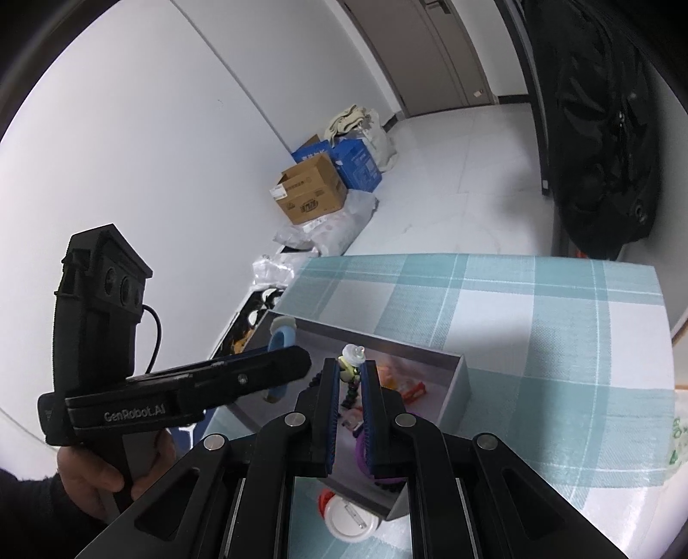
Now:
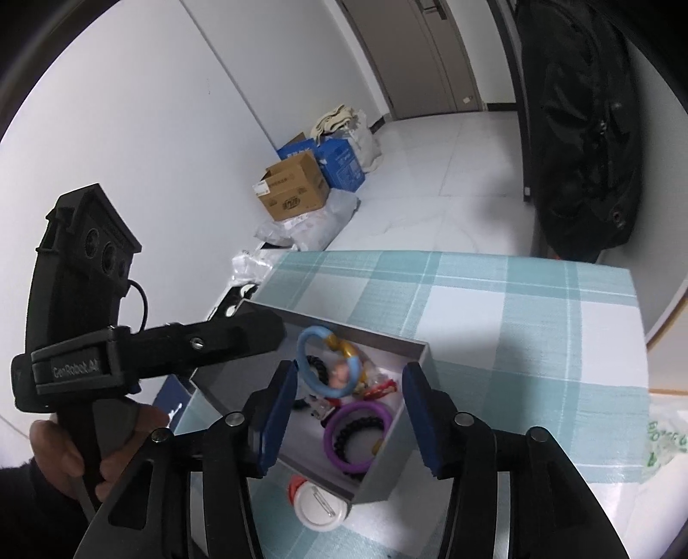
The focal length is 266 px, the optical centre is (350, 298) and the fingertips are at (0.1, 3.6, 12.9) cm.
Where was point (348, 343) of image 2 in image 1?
[379, 354]
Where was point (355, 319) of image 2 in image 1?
[384, 326]
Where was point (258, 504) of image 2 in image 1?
[294, 510]
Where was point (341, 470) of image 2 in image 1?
[373, 481]
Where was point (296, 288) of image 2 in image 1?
[320, 295]
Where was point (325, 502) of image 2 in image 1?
[357, 514]
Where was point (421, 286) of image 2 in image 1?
[449, 290]
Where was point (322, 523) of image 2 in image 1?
[352, 535]
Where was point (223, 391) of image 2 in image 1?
[251, 405]
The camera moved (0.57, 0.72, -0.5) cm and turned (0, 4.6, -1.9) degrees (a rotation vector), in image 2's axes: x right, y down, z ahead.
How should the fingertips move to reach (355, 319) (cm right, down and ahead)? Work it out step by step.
In image 1: (384, 326)
Lens distortion: small
Corrected for the turn = (384, 326) rotated by (0, -4.6, 1.9) degrees = (362, 327)
Parallax in y = 327 - 319 = 8 px, too small to triangulate
Depth by eye ≈ 25.5 cm
Right of the camera = (x - centre x) · depth / focal length = (355 - 350) · 25.5 / 266 = 0.5 cm
Down from the camera = (y - centre y) · depth / focal length = (319 - 298) · 25.5 / 266 = 2.0 cm
Offset = (right, down, depth) - fingertips = (0.5, 2.0, 25.5) - (0.1, 3.6, 12.9) = (0.4, -1.6, 12.6) cm
If I closed now, would that point be between the fingertips? no
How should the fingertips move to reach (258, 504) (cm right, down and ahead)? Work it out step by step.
In image 1: (294, 510)
Lens distortion: too large to triangulate
Depth by eye ≈ 16.2 cm
Right of the camera ≈ -7.7 cm
Down from the camera ≈ 17.2 cm
Offset = (right, down, depth) - fingertips = (-7.7, 17.2, 16.2) - (0.1, 3.6, 12.9) = (-7.8, 13.6, 3.3) cm
If I closed now, would that point be between the fingertips? no
